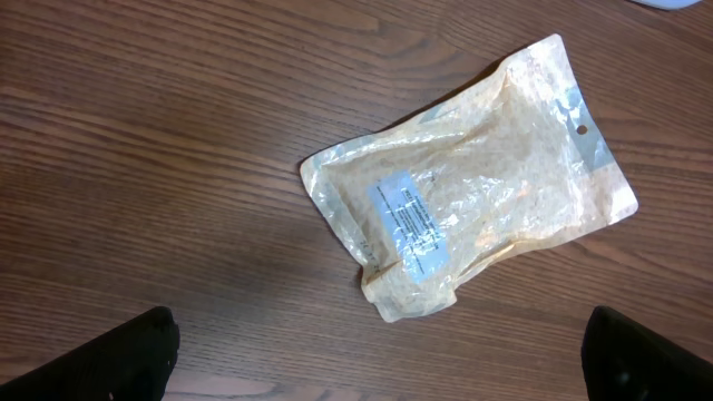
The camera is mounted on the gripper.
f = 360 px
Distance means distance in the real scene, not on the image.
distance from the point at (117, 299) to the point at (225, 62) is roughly 17.8cm
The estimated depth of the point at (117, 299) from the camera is 24.4cm.
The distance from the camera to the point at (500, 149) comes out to 27.0cm.
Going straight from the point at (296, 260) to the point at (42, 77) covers 20.1cm.
